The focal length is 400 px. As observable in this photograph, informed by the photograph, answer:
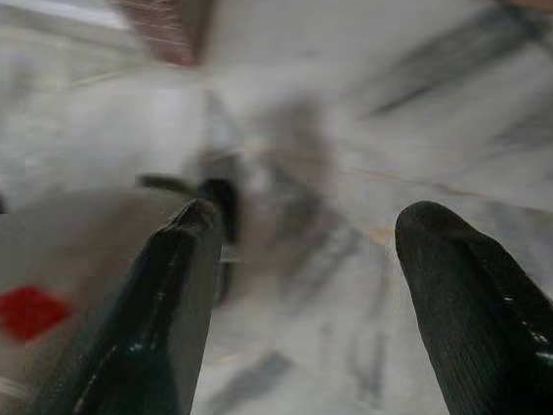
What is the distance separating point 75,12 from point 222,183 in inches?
11.87

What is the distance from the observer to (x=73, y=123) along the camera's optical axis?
2.003 ft

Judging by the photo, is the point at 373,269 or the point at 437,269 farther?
the point at 373,269

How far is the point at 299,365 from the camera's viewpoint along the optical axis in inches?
25.61

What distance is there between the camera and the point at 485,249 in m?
0.07

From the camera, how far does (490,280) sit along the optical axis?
65mm

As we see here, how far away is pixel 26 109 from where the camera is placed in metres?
0.60

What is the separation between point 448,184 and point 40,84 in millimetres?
655

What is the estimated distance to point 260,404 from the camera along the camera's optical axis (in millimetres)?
650

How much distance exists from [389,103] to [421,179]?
0.13 m

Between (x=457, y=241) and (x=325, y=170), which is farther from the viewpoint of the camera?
(x=325, y=170)

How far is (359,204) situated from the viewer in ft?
2.12

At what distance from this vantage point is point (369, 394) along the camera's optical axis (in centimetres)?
65.8

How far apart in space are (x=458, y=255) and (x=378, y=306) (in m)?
0.61

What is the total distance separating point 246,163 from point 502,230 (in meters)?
0.43

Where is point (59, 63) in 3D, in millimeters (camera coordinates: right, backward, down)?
(-333, -602, -220)

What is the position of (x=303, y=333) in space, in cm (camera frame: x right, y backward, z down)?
(4.4, -64.8, 20.3)

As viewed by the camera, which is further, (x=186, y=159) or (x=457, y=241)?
(x=186, y=159)

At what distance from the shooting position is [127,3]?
15.32 inches

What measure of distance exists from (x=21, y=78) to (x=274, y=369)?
0.60 metres

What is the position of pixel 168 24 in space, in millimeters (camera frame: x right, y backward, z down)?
(-120, -438, -204)
